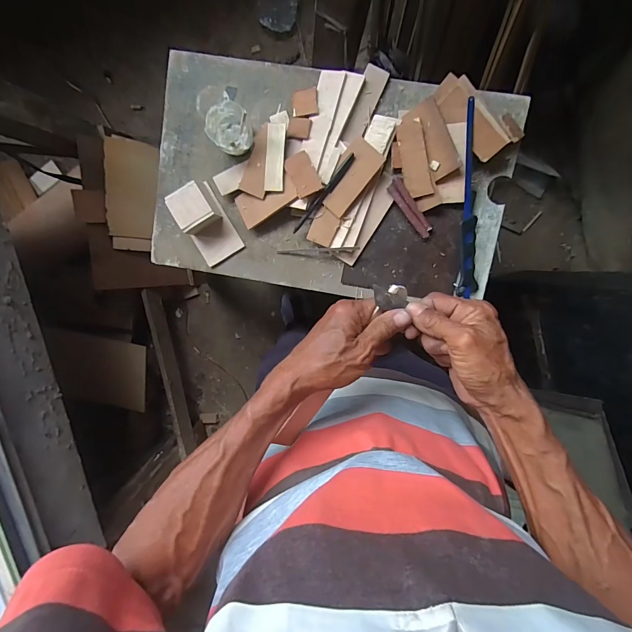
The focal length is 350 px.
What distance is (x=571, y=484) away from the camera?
0.913 ft

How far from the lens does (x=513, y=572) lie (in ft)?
0.648

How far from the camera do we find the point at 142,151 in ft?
3.096

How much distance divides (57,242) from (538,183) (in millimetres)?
1565

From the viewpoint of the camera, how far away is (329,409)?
0.395 m

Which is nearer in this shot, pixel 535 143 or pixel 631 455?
pixel 631 455

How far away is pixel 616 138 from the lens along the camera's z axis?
2.806ft

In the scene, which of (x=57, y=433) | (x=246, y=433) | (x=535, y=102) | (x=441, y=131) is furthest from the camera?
(x=535, y=102)

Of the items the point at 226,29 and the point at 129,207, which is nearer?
the point at 129,207

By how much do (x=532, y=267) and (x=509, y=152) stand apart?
677 mm

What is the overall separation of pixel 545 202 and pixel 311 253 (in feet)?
2.732

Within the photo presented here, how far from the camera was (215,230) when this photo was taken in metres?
0.608

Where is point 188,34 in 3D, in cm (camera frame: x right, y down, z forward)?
(-39.5, -87.1, 109.5)

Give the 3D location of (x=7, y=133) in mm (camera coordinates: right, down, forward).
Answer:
(-655, -388, 751)

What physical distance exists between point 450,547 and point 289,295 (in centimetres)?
98.8

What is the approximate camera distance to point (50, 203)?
1.172 metres

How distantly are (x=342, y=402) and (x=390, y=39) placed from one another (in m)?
1.060

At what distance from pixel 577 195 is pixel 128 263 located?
1.284 m

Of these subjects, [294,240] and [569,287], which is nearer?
[294,240]

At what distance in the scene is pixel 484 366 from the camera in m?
0.287

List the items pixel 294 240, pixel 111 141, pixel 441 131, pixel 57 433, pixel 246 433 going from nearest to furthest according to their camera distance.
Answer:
pixel 246 433 → pixel 441 131 → pixel 294 240 → pixel 57 433 → pixel 111 141

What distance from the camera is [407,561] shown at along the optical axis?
0.664ft

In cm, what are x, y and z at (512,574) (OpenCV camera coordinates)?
(10.9, 14.3, 19.6)
